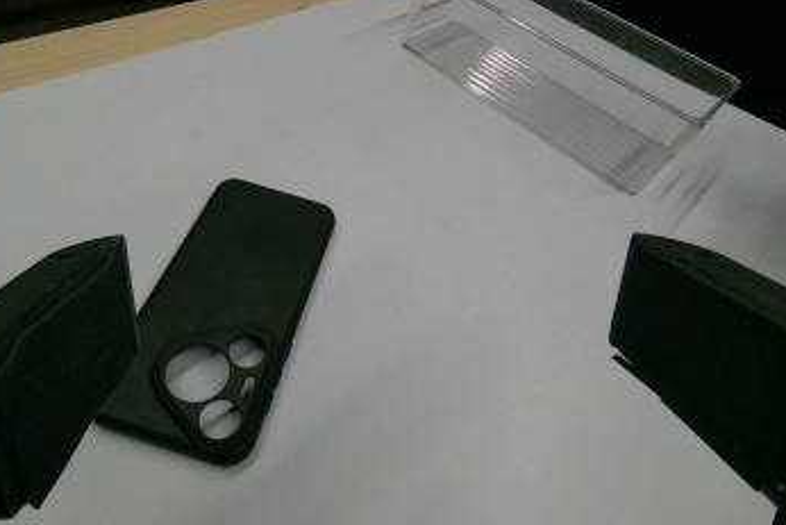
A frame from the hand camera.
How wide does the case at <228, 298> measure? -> approximately 7.4cm
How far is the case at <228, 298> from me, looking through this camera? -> approximately 25.7cm
